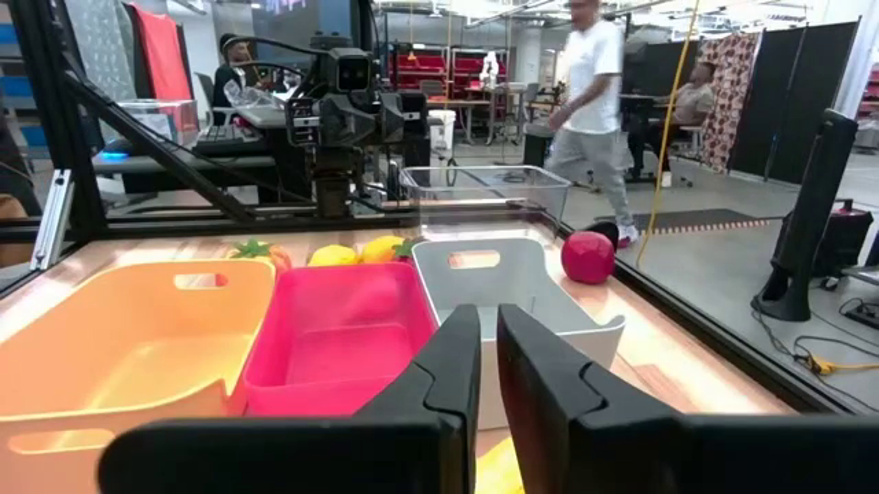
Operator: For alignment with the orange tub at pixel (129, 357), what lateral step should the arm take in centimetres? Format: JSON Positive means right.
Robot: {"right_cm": -28.2}
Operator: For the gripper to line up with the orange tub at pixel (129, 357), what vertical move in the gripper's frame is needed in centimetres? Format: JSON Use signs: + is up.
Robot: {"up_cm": -16.3}
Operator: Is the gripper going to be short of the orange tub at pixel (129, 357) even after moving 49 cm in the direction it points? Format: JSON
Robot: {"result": false}
